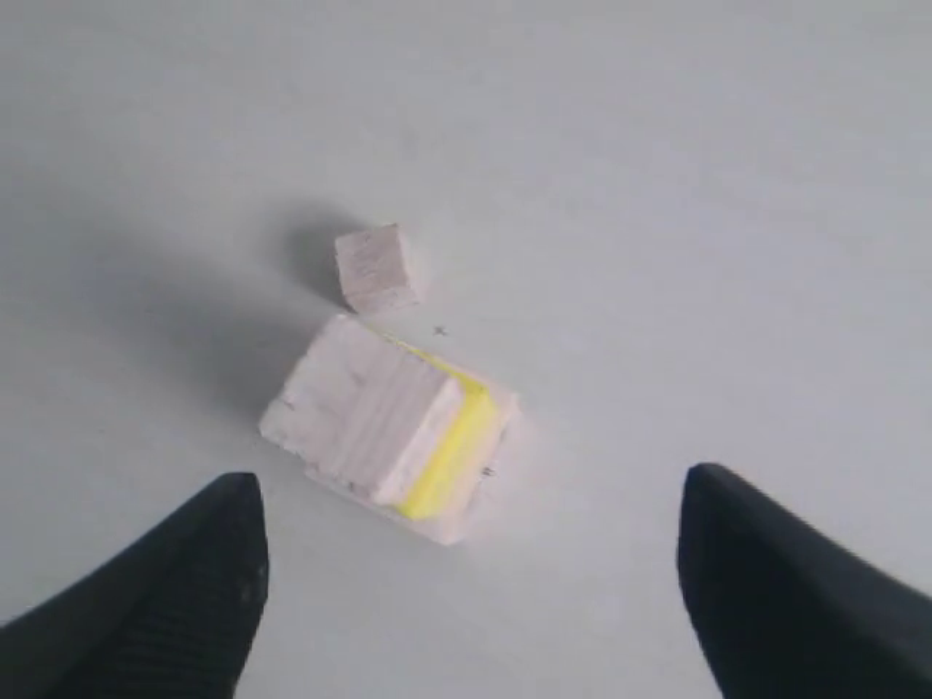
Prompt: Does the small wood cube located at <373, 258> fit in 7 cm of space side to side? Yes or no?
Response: Yes.

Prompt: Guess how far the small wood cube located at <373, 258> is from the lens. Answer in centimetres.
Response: 42.0 cm from the camera.

